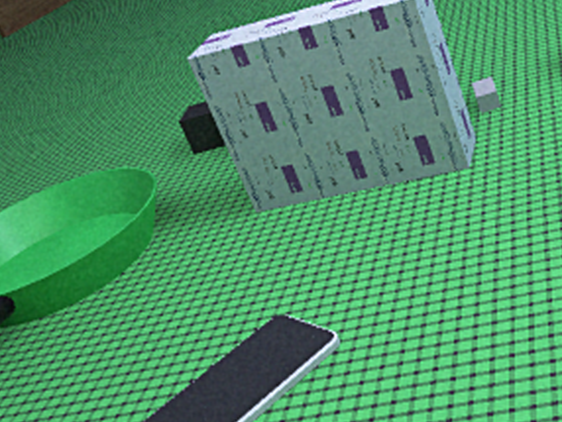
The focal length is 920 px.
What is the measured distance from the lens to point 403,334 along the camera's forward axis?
62.6 cm

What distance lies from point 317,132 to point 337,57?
76mm

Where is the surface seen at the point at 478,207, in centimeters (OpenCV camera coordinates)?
(16.0, -0.3, 74.0)

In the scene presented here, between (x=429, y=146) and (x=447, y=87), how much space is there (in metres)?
0.055

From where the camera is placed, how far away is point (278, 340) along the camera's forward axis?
2.185ft

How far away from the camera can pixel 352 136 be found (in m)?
0.823

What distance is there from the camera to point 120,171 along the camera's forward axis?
1.015 m

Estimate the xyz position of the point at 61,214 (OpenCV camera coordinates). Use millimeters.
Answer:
(-236, 4, 1042)

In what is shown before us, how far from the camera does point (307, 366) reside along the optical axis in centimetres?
62.7

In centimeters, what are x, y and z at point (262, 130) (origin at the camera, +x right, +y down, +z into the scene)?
(-1.7, -7.3, 84.6)

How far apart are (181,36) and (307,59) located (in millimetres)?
952

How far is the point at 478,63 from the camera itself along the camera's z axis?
1.027m

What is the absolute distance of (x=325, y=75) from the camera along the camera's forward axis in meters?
0.799

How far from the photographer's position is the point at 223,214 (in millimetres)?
921

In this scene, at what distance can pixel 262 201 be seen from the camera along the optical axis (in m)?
0.886
